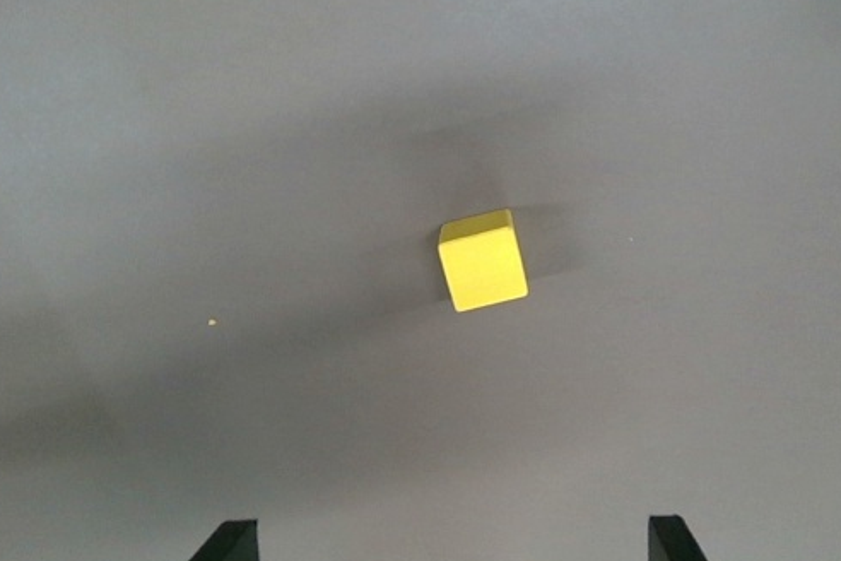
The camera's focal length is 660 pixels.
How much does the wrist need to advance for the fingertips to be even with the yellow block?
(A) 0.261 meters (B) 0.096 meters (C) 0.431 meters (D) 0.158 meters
A
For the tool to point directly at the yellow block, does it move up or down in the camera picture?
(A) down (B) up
B
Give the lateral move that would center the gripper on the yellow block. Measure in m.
0.003 meters right
